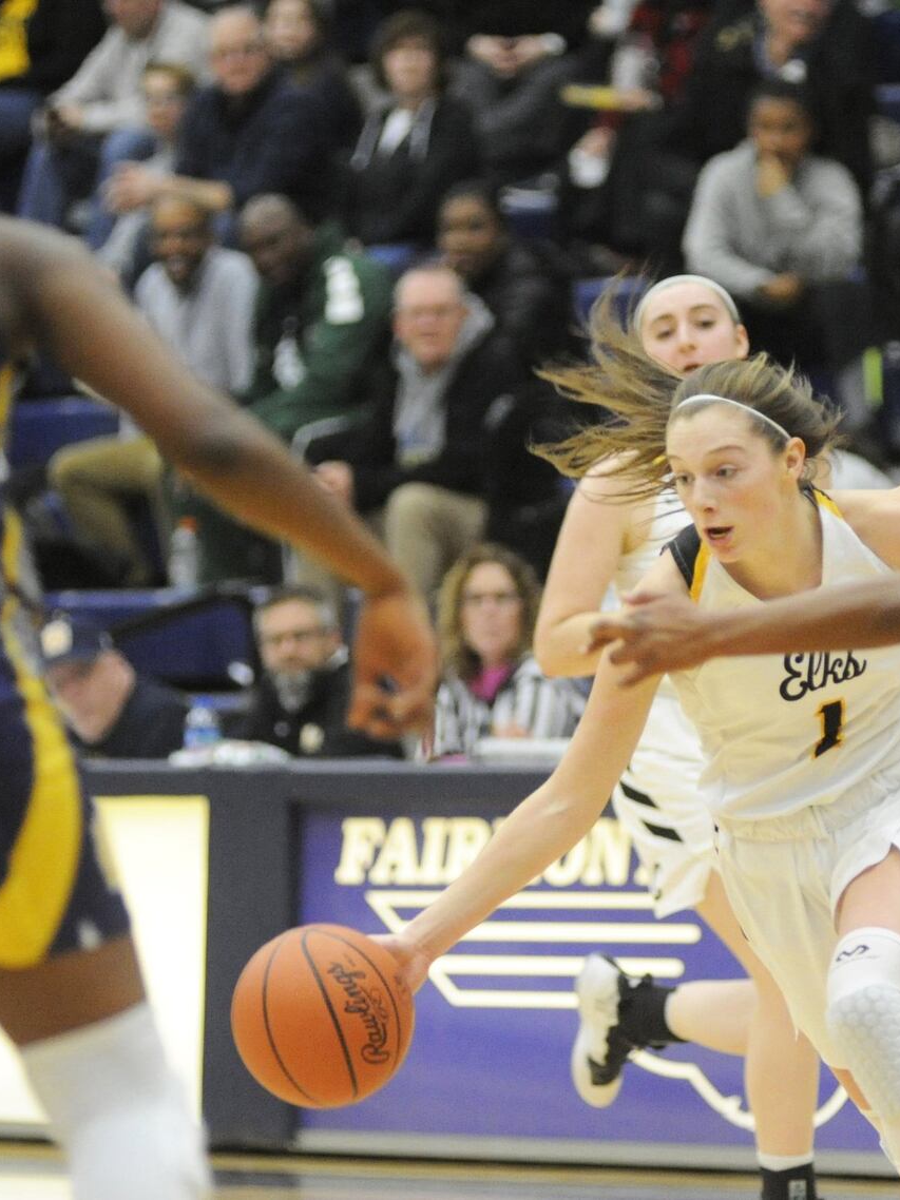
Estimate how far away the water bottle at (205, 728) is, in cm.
1615.8
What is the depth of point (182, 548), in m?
19.538
